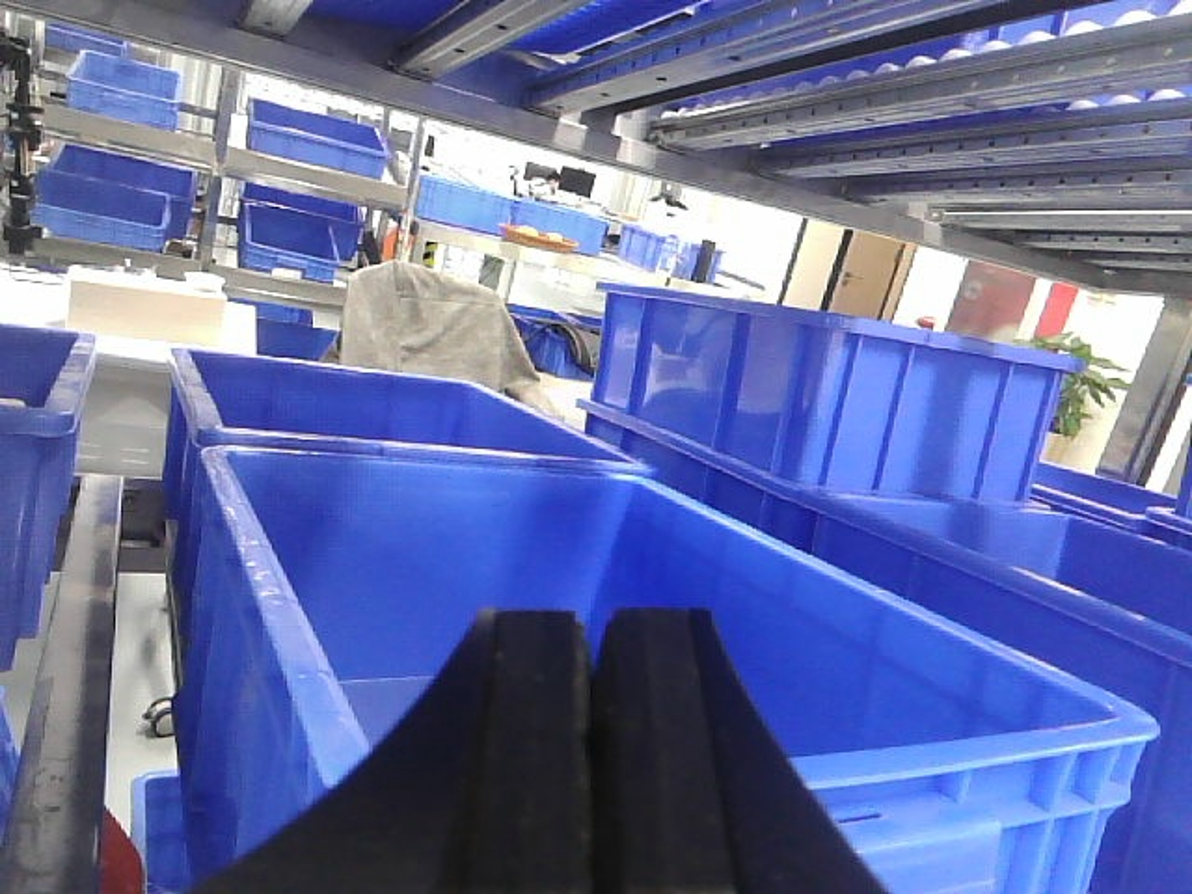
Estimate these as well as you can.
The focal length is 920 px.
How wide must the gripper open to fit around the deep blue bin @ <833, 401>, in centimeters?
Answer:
14.8cm
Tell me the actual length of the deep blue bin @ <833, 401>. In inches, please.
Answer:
19.0in
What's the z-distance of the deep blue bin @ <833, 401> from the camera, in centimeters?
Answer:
79.3cm
